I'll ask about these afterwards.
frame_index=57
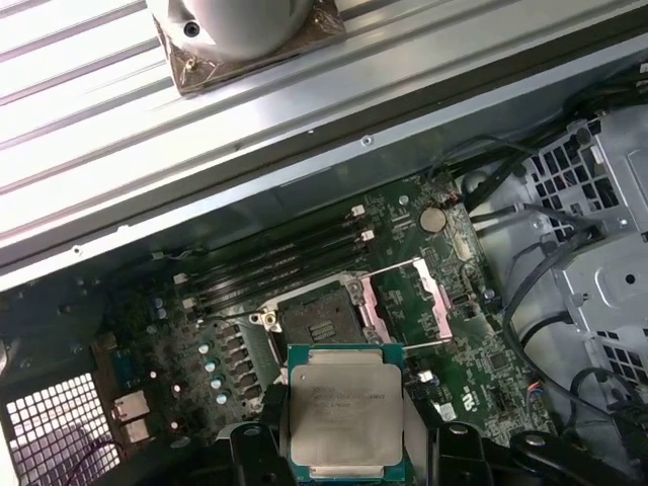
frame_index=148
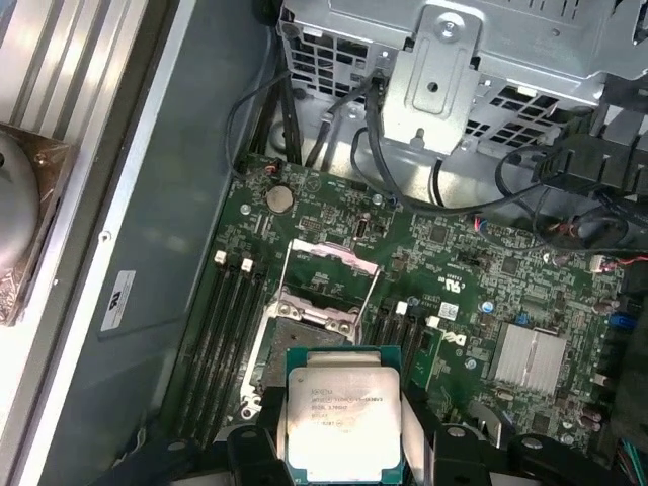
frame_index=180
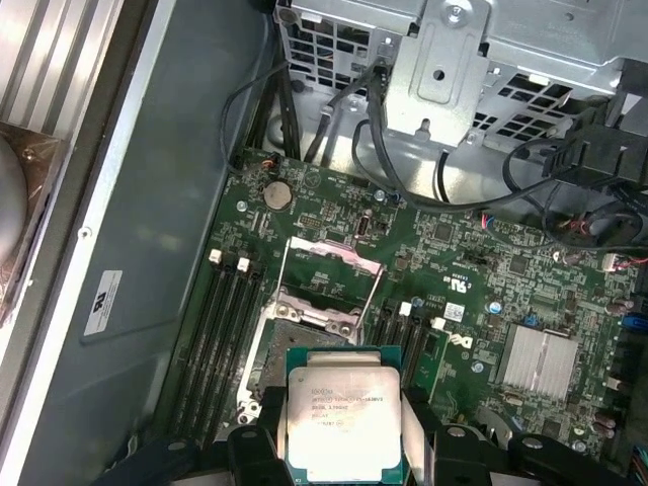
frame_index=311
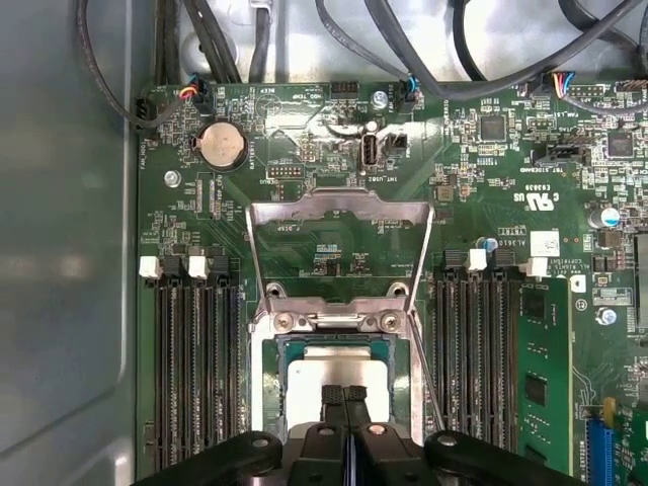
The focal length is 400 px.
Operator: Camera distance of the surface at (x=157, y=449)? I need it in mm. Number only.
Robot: 177
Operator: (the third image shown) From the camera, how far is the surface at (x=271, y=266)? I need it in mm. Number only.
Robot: 292
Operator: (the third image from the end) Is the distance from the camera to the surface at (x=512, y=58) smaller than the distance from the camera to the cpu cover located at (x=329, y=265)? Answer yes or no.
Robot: yes
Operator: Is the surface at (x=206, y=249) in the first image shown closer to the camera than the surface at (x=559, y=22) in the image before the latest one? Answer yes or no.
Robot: no
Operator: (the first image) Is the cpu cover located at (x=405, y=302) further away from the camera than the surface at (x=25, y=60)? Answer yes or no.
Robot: no
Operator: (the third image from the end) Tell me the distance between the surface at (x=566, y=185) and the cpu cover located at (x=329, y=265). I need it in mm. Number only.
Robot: 166
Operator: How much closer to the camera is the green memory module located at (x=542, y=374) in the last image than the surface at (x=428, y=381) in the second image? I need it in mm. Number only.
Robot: 140
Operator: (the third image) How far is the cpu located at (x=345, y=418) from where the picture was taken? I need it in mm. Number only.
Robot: 151
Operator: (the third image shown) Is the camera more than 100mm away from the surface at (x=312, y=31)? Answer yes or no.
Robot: yes
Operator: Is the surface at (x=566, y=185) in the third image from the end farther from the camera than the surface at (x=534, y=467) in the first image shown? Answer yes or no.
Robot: yes
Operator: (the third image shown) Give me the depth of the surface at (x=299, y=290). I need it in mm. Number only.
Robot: 290
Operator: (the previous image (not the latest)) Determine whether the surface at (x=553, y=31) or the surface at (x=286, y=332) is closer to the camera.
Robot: surface at (x=553, y=31)
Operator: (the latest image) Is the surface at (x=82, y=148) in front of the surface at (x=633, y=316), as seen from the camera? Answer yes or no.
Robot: yes
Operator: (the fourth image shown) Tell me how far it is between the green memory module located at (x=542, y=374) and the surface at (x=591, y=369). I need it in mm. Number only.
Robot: 40
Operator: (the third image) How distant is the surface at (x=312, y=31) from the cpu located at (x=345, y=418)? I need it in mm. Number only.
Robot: 215
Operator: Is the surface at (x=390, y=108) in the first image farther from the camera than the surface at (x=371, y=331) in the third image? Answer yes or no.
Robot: no
